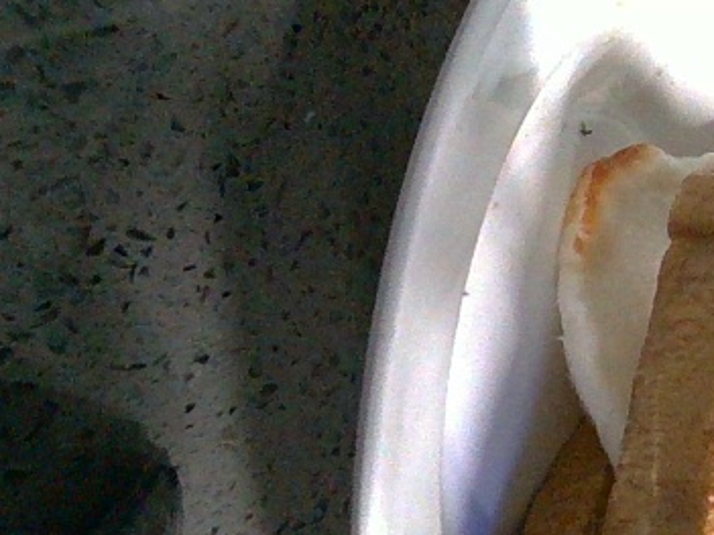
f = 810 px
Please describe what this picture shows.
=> The picture shows part of a white dish holding brown, bread-like pieces and a pale item with an orange-brown edge, set on a dark-speckled grey surface with shadows across it.
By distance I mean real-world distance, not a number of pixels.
Between the point at <464, 454> and the point at <33, 78>, how far is it?
=> around 9.1 cm
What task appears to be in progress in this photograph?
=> No definite action is visible, but the scene suggests the handling or serving of food.
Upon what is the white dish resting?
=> On a speckled grey surface.
